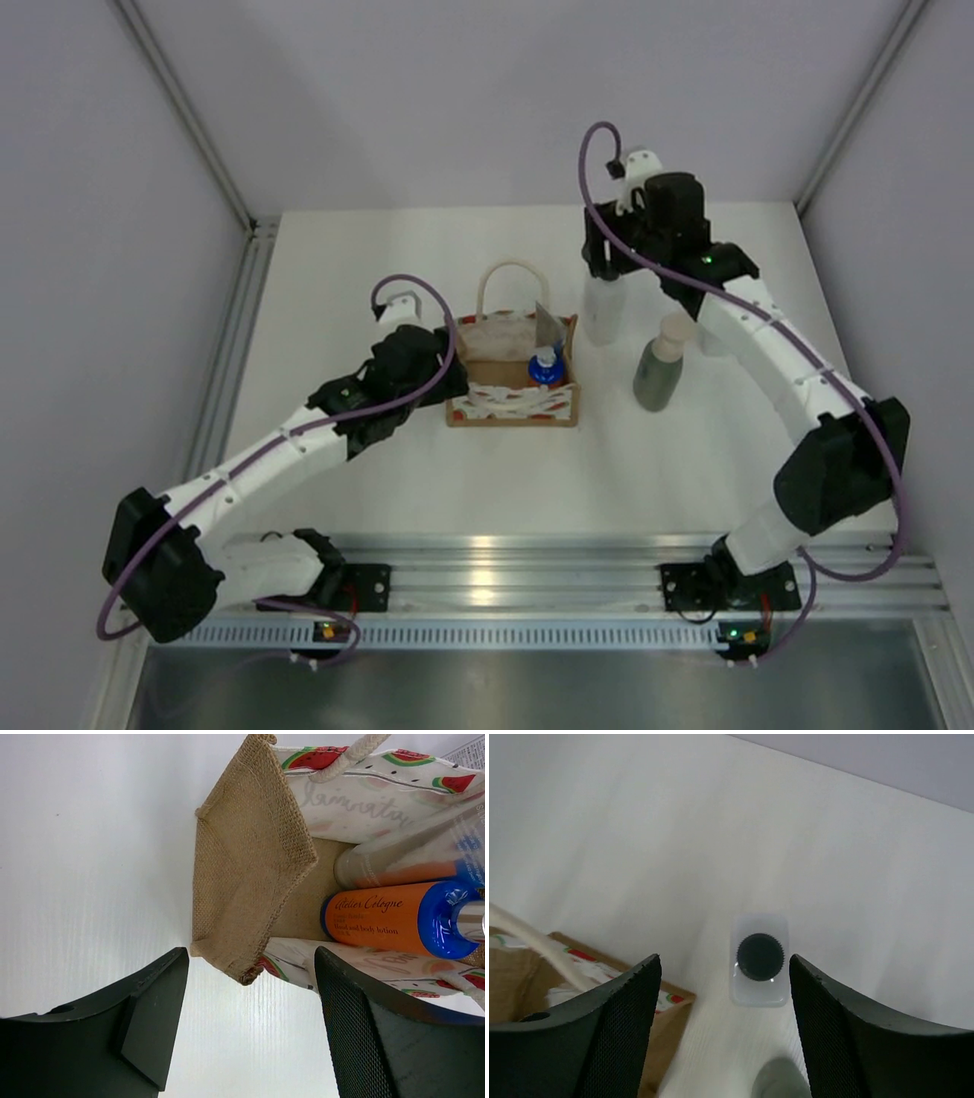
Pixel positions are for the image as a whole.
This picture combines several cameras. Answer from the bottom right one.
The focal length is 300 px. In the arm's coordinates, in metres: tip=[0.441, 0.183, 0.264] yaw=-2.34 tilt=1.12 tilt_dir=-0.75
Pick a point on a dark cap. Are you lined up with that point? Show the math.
Dark cap: pixel (760, 958)
Where the gripper would land if it went straight down: (729, 971)
Offset right in the picture ≈ 0.023 m
Offset up in the picture ≈ 0.007 m
Picture right, in the arm's axes = (cos(yaw), sin(yaw)) = (cos(-2.34), sin(-2.34)) = (-0.696, -0.718)
Picture up, in the arm's axes = (-sin(yaw), cos(yaw)) = (0.718, -0.696)
Move = offset right × picture right + offset up × picture up = 0.023 × (-0.696, -0.718) + 0.007 × (0.718, -0.696) = (-0.011, -0.021) m
New position = tip + move = (0.441, 0.183) + (-0.011, -0.021) = (0.430, 0.162) m
Distance to move = √((-0.011)² + (-0.021)²) = 0.024 m
Lined up (within 0.02 m)? 0.024 ≥ 0.02, so no
